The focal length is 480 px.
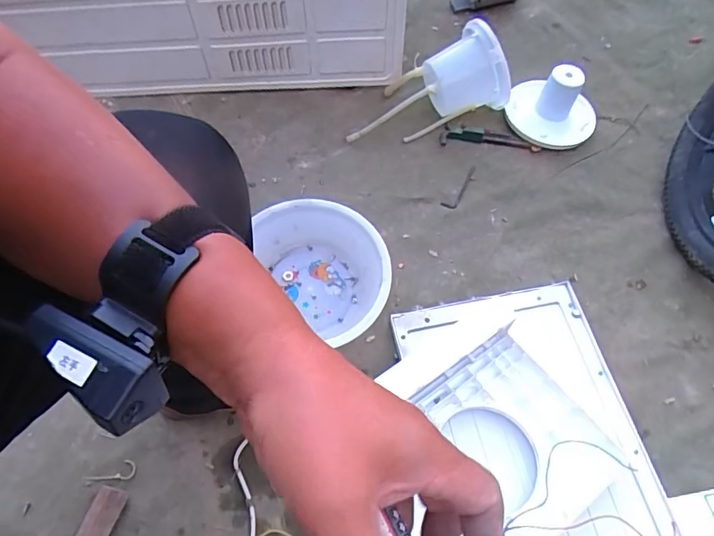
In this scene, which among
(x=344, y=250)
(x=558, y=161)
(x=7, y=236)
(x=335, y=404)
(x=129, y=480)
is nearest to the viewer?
(x=335, y=404)

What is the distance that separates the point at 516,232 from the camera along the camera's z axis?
2.752 ft

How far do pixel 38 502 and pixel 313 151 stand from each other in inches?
27.92

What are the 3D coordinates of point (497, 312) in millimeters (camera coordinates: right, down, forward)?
(218, 69, 748)

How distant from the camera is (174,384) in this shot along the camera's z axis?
591 millimetres

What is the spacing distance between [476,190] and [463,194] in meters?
0.023

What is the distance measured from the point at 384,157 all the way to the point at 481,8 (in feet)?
1.417

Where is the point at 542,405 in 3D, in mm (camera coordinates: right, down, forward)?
(260, 192, 674)

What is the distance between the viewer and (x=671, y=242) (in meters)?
0.819

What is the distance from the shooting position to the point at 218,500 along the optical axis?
65.5 centimetres

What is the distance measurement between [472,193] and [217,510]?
2.121 feet

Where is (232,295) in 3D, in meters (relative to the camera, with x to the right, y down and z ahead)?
(-0.057, 0.013, 0.223)

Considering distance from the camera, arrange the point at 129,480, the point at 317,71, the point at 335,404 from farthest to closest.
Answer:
the point at 317,71
the point at 129,480
the point at 335,404

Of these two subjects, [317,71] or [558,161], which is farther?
[317,71]

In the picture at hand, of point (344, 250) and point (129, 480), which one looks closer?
point (129, 480)

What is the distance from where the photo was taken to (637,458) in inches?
25.24

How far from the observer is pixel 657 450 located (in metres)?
0.679

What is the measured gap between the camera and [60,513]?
2.106ft

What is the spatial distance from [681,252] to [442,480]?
0.793 m

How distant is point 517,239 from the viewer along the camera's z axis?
834 mm

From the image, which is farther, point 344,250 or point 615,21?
point 615,21

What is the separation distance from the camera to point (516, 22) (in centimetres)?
104.4
